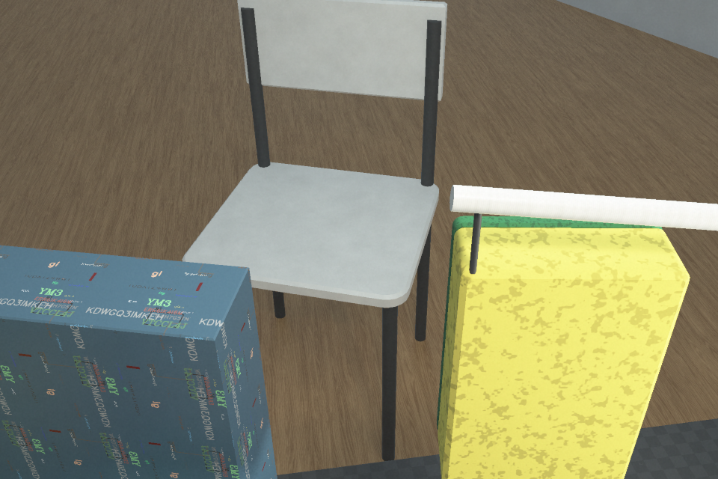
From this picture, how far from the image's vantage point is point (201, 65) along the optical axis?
3370mm

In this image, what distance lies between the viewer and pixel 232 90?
3129 millimetres

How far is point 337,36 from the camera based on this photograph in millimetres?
1419

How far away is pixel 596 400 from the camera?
250 millimetres

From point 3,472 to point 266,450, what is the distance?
14.4 cm

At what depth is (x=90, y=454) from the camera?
14.56 inches

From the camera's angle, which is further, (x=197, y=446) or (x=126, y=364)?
(x=197, y=446)

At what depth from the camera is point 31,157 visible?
104.44 inches

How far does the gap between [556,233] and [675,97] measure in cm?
308.8

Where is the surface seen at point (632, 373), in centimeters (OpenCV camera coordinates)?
(9.3, 4.6, 24.2)

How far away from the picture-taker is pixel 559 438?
0.860 ft

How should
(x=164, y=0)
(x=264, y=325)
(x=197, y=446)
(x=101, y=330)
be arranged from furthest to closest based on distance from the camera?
(x=164, y=0)
(x=264, y=325)
(x=197, y=446)
(x=101, y=330)

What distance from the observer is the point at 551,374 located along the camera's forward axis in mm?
243

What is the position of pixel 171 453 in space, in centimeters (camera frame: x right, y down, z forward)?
(-9.4, 10.7, 35.7)

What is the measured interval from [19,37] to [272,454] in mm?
3908

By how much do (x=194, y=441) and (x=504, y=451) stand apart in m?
0.16

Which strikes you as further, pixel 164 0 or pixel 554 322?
pixel 164 0
